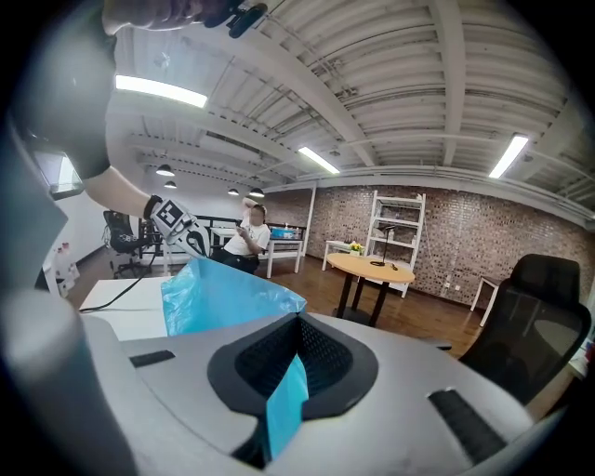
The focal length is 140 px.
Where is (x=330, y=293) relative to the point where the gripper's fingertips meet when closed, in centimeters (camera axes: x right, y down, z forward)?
(54.5, 83.4, 215.4)

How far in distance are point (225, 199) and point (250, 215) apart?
18.156 ft

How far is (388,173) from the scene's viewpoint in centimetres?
282.3

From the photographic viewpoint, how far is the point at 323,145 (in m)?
2.82

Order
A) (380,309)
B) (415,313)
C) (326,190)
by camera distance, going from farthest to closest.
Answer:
1. (326,190)
2. (415,313)
3. (380,309)

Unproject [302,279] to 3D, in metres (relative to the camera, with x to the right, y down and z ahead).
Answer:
(0.080, 0.766, 2.730)

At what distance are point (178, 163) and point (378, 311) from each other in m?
7.26

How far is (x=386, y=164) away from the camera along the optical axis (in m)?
2.96

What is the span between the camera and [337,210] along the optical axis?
12.971 ft

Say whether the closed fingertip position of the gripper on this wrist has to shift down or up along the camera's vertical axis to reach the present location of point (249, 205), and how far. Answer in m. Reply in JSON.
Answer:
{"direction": "up", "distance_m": 0.509}

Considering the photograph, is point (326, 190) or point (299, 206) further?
point (299, 206)

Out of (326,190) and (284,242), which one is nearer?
(284,242)

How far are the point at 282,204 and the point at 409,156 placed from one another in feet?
14.86

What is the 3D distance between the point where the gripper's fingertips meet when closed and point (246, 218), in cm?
175.5

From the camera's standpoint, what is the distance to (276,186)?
5.81 meters

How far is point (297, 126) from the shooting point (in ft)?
7.50

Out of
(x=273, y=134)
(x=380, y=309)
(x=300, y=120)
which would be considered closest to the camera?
(x=380, y=309)

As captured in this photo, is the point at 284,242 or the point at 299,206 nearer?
the point at 284,242

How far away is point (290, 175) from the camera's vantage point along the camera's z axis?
4.52 metres

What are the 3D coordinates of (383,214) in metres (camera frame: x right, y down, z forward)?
(2.020, -0.634, 3.018)

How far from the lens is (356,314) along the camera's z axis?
166.5cm

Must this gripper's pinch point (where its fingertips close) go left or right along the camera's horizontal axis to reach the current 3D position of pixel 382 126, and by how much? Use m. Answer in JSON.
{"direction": "right", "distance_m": 1.448}

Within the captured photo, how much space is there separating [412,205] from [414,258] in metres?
1.13

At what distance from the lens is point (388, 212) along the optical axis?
9.678 feet

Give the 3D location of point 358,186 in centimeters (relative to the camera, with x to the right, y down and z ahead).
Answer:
(162.8, -148.5, 351.4)

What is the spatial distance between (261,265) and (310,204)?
2.51 metres

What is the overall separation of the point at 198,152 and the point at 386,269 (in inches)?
201.93
